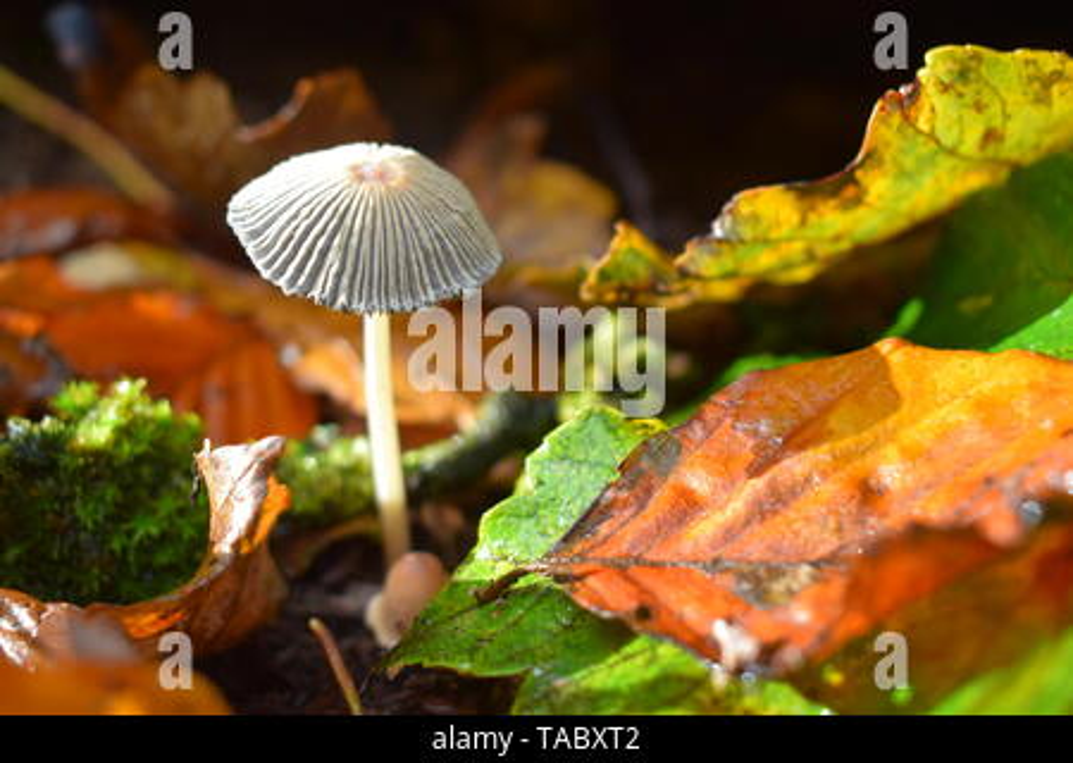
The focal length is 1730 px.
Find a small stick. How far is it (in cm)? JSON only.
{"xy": [337, 666], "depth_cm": 16.5}
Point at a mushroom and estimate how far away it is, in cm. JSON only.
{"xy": [366, 263], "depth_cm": 17.0}
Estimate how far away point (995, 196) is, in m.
0.188
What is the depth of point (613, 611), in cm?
14.9
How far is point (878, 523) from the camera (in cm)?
14.9
